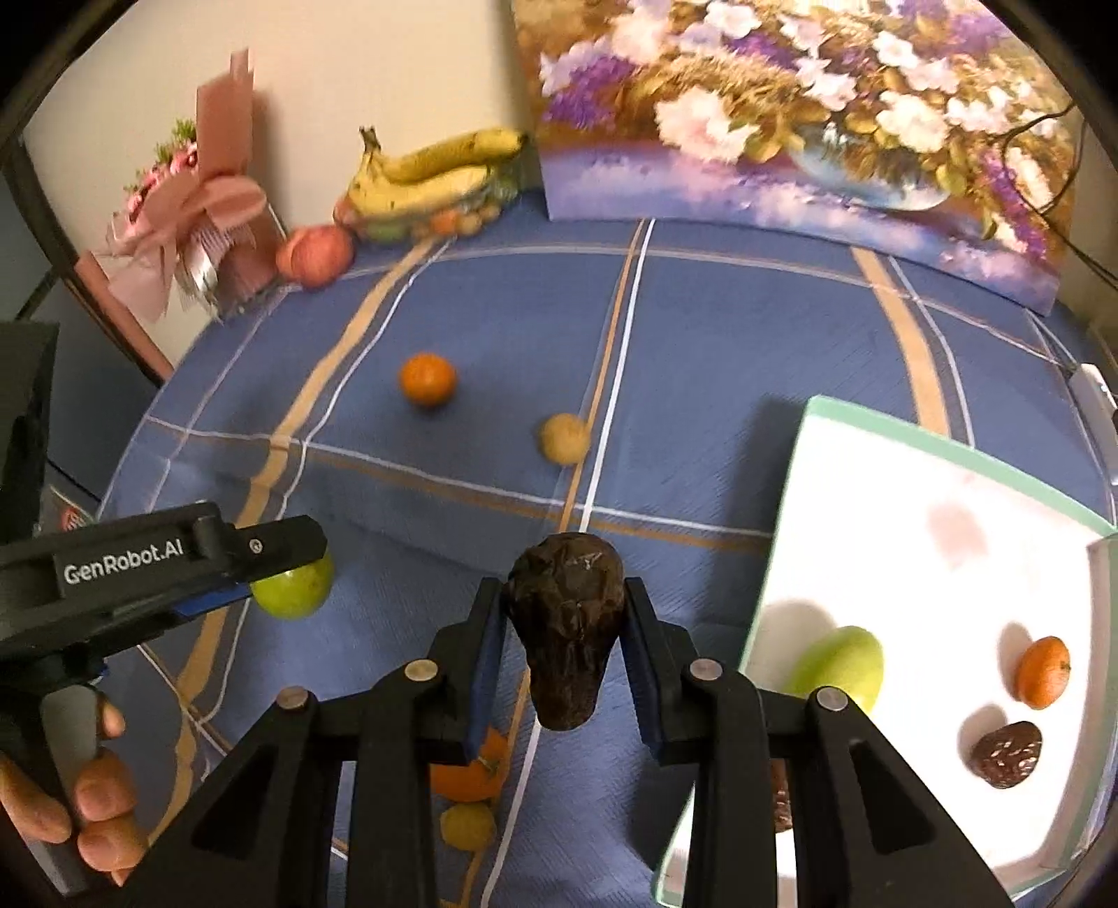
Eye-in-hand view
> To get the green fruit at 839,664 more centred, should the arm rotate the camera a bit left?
No
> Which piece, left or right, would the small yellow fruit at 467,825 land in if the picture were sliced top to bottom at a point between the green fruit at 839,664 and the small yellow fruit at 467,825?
Left
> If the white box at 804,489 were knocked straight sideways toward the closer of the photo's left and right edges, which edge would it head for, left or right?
Right
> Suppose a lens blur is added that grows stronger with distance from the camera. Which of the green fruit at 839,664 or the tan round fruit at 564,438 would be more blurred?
The tan round fruit
